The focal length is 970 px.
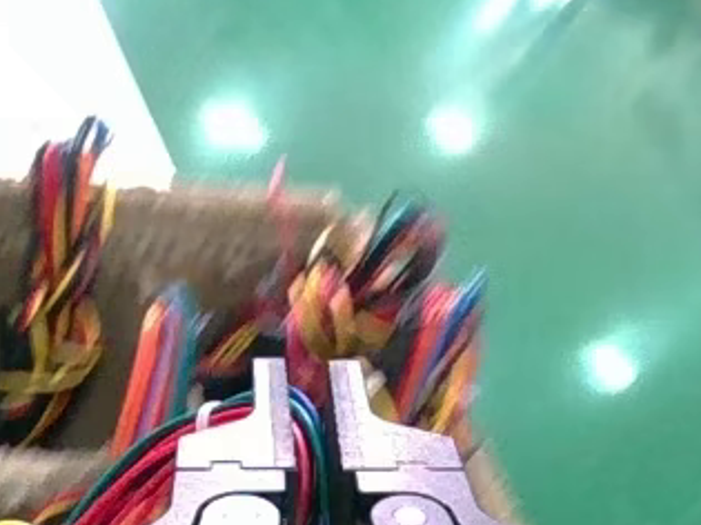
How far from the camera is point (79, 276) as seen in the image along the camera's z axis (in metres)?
0.30

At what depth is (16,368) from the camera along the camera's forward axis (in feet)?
1.04

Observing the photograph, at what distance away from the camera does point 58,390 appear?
32.3 centimetres

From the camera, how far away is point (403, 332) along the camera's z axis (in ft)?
1.04

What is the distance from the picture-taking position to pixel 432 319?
30.9 centimetres

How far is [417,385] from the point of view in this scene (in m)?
0.31

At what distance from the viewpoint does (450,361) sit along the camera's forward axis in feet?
1.02

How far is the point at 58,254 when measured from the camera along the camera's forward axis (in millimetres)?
296

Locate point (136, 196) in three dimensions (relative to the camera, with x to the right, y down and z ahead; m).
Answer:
(-0.073, -0.022, 0.327)

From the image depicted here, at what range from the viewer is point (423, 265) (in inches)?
13.05

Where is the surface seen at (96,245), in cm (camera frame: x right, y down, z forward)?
(-8.0, -0.5, 30.3)
